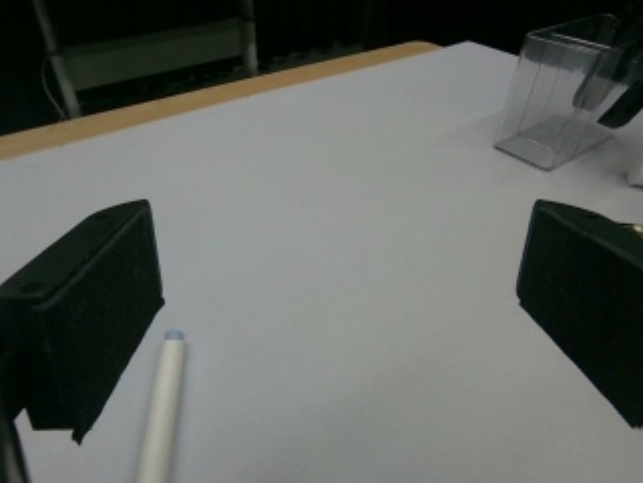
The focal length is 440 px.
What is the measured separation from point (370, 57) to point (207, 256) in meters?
0.505

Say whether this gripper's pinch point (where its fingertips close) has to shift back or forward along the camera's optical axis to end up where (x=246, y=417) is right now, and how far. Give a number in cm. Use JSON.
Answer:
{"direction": "forward", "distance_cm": 9.4}

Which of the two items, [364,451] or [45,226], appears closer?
[364,451]

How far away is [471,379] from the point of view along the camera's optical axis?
0.226 metres

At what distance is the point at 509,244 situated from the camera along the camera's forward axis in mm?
310

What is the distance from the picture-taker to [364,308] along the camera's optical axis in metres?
0.261

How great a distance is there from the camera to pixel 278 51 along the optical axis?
2596mm

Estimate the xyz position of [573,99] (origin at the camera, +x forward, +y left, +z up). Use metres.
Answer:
(0.355, -0.203, 0.114)

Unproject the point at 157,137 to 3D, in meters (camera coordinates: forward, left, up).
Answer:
(0.422, 0.160, 0.101)

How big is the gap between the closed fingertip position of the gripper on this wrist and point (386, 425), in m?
0.128

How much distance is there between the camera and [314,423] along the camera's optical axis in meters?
0.205

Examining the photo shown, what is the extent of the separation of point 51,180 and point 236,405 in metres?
0.273

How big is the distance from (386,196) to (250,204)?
0.109m

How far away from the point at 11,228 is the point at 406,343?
28.8 cm

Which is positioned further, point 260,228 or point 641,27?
point 641,27

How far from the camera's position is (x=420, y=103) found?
1.638 feet

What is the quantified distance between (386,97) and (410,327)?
0.339 metres

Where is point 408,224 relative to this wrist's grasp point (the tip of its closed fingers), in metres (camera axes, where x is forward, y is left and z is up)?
(0.213, -0.058, 0.015)

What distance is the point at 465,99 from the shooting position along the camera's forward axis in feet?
1.680

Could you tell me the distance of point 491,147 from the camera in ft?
1.380

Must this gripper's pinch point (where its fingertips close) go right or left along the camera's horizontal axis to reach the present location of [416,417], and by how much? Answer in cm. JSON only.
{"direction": "right", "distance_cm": 3.9}

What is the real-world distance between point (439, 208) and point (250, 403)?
0.684 ft

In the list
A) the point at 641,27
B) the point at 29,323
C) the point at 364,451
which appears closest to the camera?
the point at 29,323

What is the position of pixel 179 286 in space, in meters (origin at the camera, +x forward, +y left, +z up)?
(0.270, 0.088, -0.028)

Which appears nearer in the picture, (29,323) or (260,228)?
(29,323)

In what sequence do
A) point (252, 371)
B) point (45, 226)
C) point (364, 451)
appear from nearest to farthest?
point (364, 451)
point (252, 371)
point (45, 226)

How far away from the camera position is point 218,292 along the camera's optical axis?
26.7 centimetres
